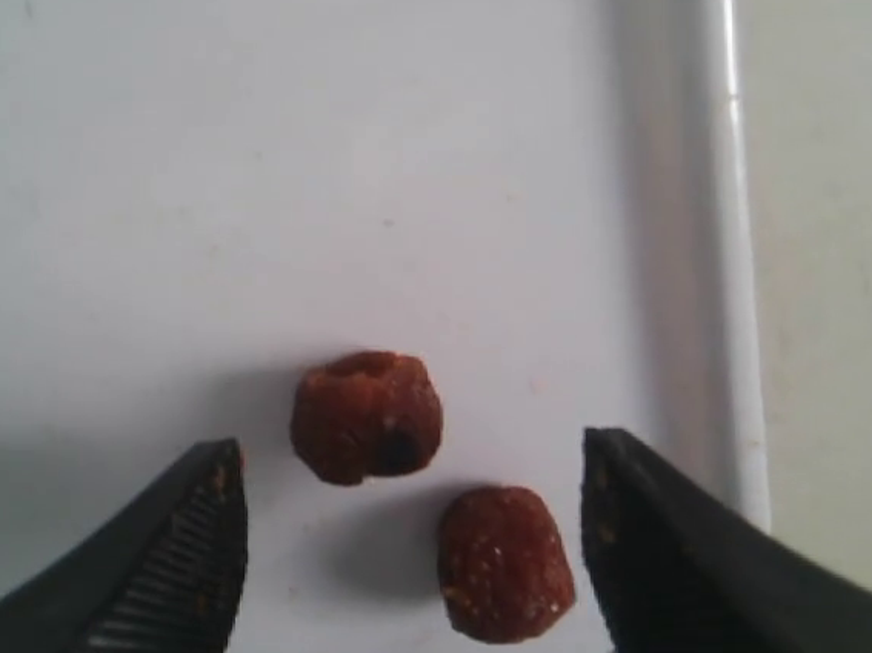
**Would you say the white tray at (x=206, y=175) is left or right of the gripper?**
Left

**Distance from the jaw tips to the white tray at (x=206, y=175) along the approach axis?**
3 cm

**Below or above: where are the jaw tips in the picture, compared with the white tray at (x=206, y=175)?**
Below

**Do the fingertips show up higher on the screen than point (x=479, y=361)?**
No

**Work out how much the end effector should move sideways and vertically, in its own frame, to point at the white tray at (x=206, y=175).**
4 cm left, then 4 cm up

